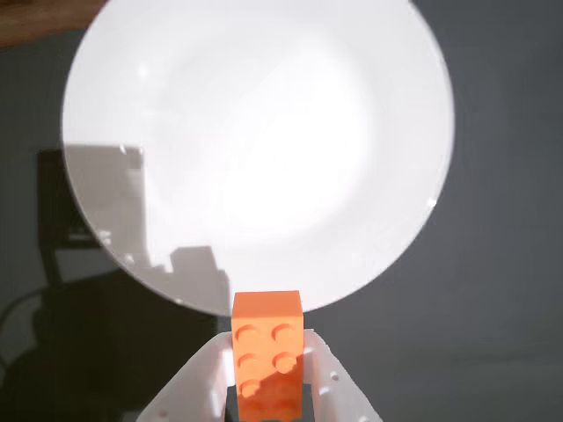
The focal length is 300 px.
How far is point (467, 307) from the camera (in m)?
0.15
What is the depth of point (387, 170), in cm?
14.7
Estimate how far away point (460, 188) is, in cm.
15.5
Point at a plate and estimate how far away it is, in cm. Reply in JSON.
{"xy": [264, 132], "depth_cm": 15.4}
